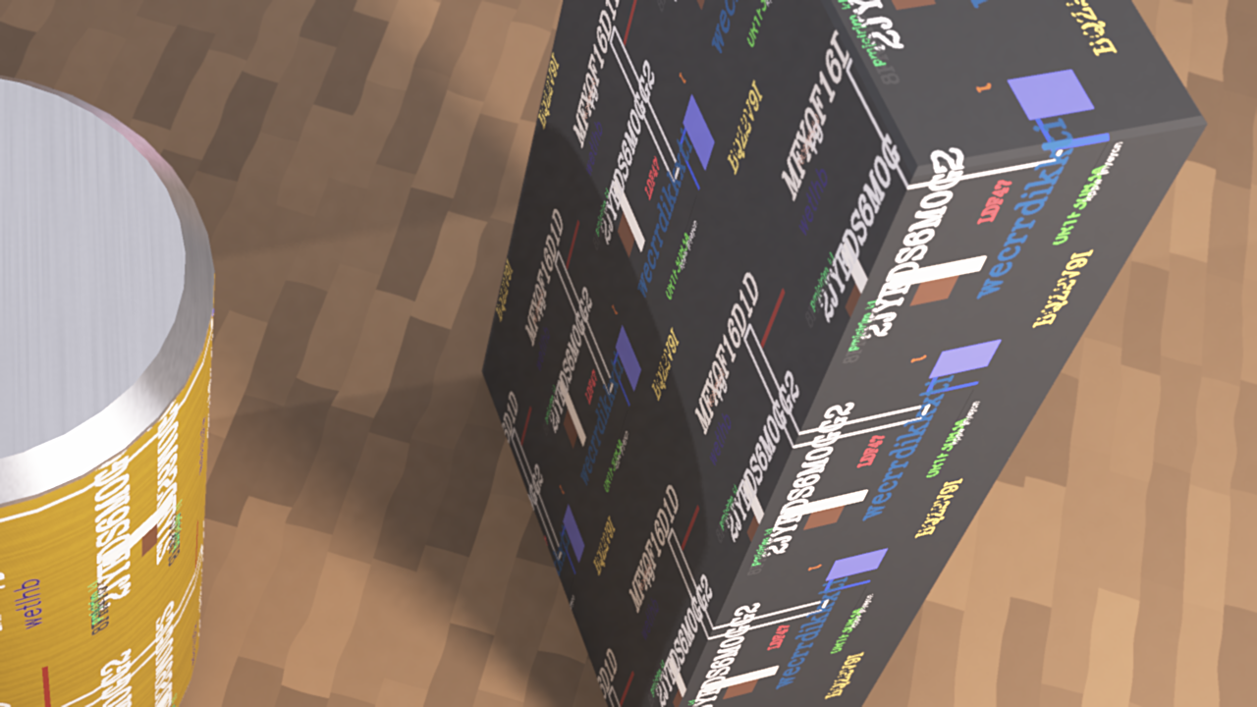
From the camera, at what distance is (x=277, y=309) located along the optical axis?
0.437 m

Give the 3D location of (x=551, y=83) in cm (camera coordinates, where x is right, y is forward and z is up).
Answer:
(-1.3, 36.4, 4.4)

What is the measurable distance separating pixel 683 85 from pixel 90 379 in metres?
0.090

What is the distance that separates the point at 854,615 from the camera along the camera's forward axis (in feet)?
1.171

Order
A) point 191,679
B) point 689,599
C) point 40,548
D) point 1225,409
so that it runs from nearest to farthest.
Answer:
point 40,548
point 689,599
point 191,679
point 1225,409

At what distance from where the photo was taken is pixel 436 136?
18.46 inches

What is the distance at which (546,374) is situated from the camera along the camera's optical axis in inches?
15.62

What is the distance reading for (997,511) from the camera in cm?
44.0

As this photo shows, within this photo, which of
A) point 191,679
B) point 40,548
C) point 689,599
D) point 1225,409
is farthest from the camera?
point 1225,409

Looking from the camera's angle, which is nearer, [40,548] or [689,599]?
[40,548]

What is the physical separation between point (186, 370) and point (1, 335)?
0.024m

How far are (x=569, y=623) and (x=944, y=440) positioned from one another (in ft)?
0.380

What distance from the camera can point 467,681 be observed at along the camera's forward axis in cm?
39.8

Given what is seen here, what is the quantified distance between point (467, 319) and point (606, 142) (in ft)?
0.346

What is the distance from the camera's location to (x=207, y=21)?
476 millimetres

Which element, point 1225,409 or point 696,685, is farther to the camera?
point 1225,409

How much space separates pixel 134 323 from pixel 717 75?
0.278 feet

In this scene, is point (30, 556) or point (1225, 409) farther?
point (1225, 409)

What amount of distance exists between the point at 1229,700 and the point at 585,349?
0.484 feet

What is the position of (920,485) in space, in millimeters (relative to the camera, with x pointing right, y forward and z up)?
(42, 324, -19)

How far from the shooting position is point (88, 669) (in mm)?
332

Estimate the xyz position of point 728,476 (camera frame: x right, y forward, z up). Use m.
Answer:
(0.014, 0.324, -0.018)

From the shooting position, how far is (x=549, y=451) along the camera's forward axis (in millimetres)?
404
